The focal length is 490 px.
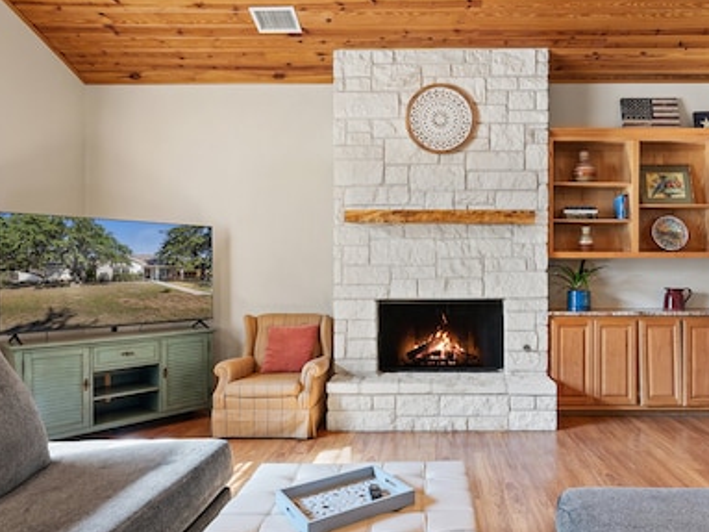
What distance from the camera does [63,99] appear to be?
15.3 ft

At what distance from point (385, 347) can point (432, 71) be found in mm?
2321

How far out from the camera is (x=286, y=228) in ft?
15.2

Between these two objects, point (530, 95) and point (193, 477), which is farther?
point (530, 95)

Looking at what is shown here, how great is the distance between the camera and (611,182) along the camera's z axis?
3942 millimetres

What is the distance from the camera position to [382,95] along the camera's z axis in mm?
4074

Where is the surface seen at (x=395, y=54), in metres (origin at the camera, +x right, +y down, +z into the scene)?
(0.37, -1.73, 4.07)

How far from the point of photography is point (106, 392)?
397 centimetres

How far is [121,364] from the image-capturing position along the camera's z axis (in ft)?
13.0

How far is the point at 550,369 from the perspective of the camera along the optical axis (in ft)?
12.5

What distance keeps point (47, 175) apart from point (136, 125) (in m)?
0.83

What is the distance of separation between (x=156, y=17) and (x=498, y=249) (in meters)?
3.19

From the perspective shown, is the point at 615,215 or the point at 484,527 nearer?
the point at 484,527

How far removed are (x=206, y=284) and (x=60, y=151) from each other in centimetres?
164

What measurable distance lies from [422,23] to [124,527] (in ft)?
12.1

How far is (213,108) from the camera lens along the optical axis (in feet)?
15.5

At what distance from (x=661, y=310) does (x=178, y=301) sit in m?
4.03

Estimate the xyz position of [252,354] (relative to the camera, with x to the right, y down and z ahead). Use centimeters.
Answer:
(-81, 75, 428)

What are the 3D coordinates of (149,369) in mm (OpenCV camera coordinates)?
(-1594, 843, 4234)

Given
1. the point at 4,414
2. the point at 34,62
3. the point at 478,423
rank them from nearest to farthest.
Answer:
the point at 4,414, the point at 478,423, the point at 34,62

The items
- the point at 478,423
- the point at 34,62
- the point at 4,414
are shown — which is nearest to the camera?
the point at 4,414

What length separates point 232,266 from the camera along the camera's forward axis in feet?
15.4

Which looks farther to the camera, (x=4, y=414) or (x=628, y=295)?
(x=628, y=295)
